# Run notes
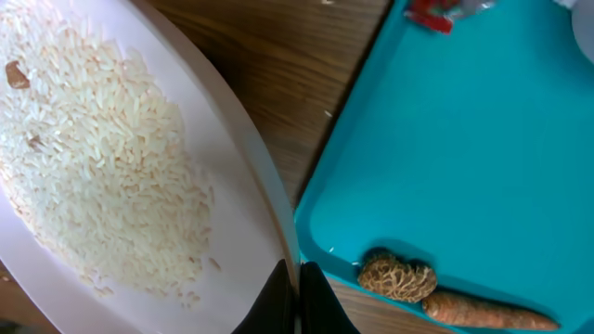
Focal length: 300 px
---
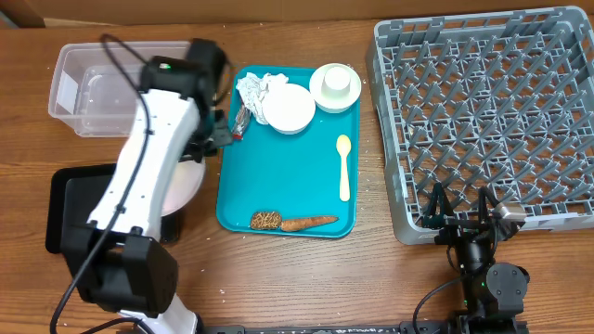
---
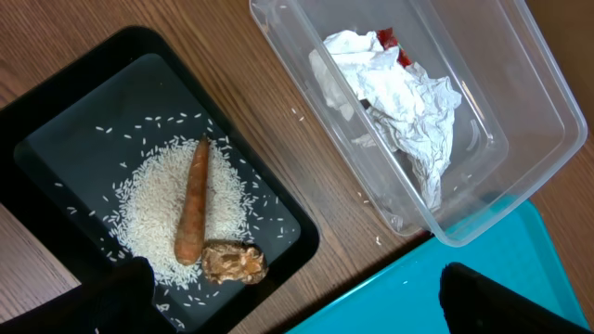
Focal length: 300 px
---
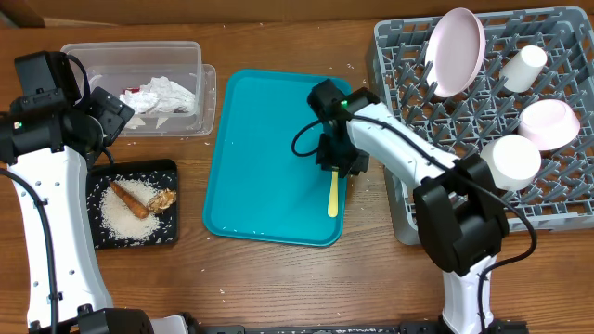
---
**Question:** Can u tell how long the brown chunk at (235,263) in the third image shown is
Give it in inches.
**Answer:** 2.4 inches

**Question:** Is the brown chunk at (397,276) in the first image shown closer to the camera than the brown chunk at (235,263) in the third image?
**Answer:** Yes

